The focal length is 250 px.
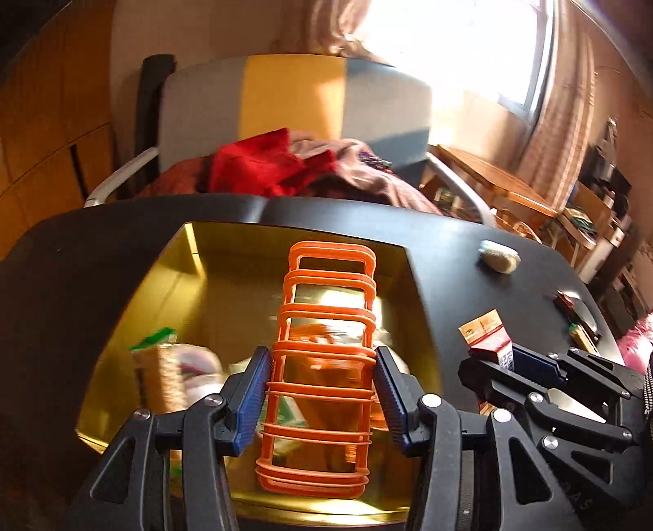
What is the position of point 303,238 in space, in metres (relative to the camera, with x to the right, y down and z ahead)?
(-0.022, -0.054, 0.288)

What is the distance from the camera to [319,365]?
0.118 m

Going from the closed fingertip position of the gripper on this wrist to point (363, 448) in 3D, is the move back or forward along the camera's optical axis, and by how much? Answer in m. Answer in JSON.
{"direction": "back", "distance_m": 0.039}

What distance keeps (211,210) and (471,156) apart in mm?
1341

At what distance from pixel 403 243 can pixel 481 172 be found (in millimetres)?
799

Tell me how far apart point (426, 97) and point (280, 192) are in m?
0.748

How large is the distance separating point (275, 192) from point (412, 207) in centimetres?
33.9

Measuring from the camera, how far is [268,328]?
0.826 ft

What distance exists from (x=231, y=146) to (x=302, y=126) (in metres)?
0.279

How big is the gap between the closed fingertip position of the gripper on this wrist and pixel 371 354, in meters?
0.032

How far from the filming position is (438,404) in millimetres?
72

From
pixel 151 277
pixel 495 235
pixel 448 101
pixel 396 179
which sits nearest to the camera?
pixel 151 277

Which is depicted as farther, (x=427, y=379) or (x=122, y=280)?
(x=122, y=280)

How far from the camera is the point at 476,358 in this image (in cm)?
10.7

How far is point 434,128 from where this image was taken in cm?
105.8

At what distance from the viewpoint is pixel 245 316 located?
10.19 inches

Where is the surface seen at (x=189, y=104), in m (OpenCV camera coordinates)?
(-0.522, -0.712, 0.696)

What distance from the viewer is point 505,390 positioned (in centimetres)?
8.7

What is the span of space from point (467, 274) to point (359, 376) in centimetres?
33.5

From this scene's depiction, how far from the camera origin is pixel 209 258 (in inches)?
12.06

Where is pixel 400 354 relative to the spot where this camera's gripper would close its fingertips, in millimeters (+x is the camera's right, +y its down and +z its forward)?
(83, 37, 116)

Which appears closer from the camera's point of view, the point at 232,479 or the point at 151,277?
the point at 232,479

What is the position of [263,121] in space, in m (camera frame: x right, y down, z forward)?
(-0.216, -0.608, 0.768)

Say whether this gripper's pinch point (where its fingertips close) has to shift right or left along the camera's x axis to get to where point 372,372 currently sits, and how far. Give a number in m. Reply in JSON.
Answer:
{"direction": "right", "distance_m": 0.024}

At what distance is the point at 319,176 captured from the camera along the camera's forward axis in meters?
0.587

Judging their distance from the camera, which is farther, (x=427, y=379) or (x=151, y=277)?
(x=151, y=277)

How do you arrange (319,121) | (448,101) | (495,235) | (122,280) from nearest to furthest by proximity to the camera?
1. (122,280)
2. (495,235)
3. (319,121)
4. (448,101)
